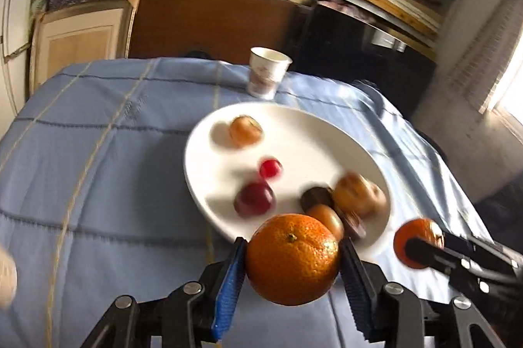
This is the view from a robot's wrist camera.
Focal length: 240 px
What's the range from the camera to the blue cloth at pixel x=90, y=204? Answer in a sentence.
It's about 179 mm away.
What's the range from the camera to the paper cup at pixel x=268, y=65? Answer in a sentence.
It's about 376 mm away.
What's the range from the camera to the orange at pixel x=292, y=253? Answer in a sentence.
It's about 98 mm away.
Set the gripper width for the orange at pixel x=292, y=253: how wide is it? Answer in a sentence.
I'd say 43 mm.
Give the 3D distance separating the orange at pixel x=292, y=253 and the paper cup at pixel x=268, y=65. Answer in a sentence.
My estimate is 368 mm.
